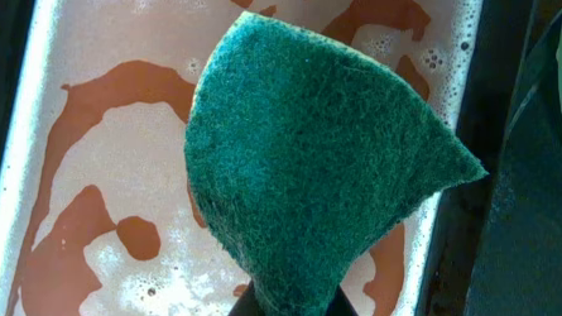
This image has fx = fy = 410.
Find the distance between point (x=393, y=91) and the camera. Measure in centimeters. Seen from the camera, point (x=393, y=91) lies at a depth of 8.1 cm.
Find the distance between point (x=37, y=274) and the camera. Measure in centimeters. Seen from the camera, point (x=37, y=274) lies at a depth of 16.6 cm.
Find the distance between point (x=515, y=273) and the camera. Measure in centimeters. Seen from the camera, point (x=515, y=273) lies at a depth of 16.6 cm.
